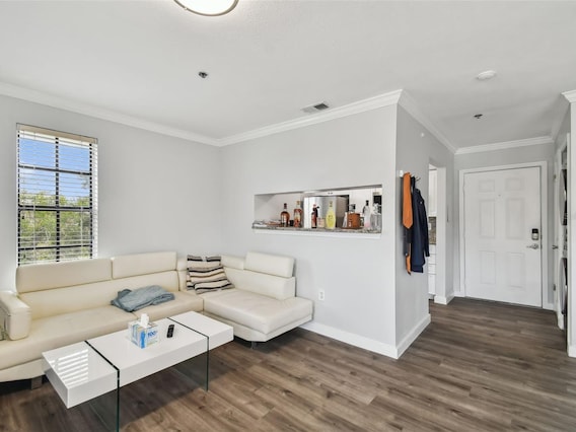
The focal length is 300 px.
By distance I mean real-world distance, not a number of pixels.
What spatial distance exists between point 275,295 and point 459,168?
3777 mm

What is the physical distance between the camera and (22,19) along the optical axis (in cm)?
178

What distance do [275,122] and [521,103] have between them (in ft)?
8.47

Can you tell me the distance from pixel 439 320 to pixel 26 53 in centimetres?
496

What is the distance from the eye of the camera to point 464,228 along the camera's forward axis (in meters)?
5.01

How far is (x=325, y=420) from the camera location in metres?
2.01

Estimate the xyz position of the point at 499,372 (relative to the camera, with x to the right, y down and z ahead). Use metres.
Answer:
(1.82, 1.35, 2.68)

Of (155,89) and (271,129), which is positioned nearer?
(155,89)

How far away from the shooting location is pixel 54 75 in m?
2.47

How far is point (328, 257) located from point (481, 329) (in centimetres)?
208

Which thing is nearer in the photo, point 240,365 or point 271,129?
point 240,365

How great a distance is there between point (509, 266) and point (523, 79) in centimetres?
311

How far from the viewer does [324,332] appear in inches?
134

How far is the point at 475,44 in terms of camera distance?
209cm

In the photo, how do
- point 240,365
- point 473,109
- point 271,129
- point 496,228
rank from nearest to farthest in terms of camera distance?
point 240,365 < point 473,109 < point 271,129 < point 496,228

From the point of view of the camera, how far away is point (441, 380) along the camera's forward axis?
99.4 inches

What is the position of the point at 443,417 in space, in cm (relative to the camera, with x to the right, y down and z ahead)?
(104, 135, 207)

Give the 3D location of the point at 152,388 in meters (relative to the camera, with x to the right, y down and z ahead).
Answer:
(-1.06, 1.35, 2.31)

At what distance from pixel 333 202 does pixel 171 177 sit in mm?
2185

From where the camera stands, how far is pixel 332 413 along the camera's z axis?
2.08m

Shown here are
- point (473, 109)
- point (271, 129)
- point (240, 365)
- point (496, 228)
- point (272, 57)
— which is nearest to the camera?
point (272, 57)

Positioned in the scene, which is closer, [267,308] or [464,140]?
[267,308]

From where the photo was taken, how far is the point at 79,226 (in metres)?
3.18
